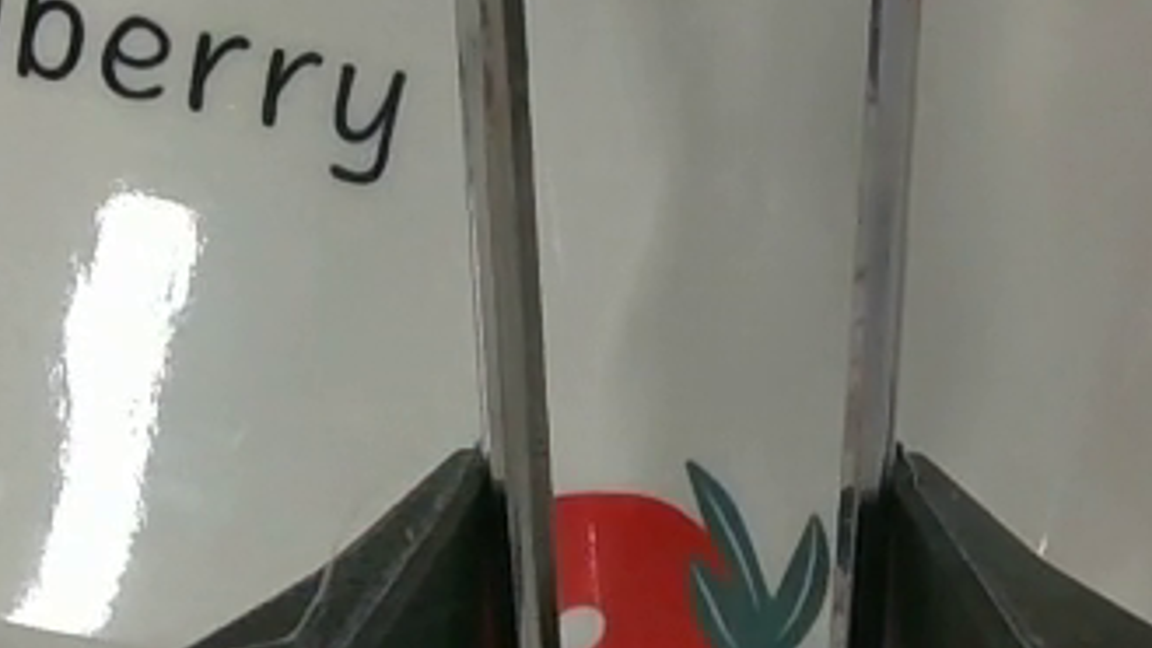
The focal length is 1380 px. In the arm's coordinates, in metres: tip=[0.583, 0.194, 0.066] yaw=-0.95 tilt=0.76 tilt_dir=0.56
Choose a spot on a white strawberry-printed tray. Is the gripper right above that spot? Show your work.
White strawberry-printed tray: at (29, 274)
Where the gripper would land: (670, 413)
Gap right in the picture ≈ -0.087 m
Gap up in the picture ≈ 0.021 m
Picture right, in the arm's axes = (cos(yaw), sin(yaw)) = (cos(-0.95), sin(-0.95)) = (0.582, -0.813)
Picture up, in the arm's axes = (-sin(yaw), cos(yaw)) = (0.813, 0.582)
Move = gap right × picture right + gap up × picture up = -0.087 × (0.582, -0.813) + 0.021 × (0.813, 0.582) = (-0.034, 0.083) m
New position = tip + move = (0.583, 0.194) + (-0.034, 0.083) = (0.549, 0.277) m
Length of the move = √((-0.034)² + 0.083²) = 0.090 m
Lined up (within 0.02 m)? 0.090 ≥ 0.02, so no
